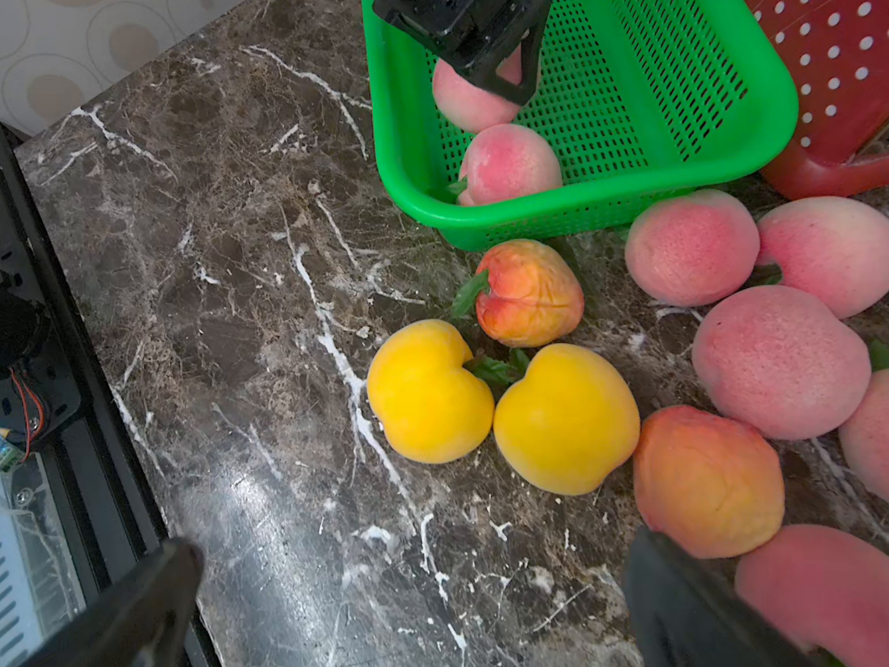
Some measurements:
Q: How far into the scene is the red toaster at (886,44), counting from the camera? (Unit: cm) Just the number.
A: 24.8
Q: Which side of the fingers is the red toaster at (886,44) on, and how far over? (Unit: cm) Just the number. Use signs: + is right.
A: 26.0
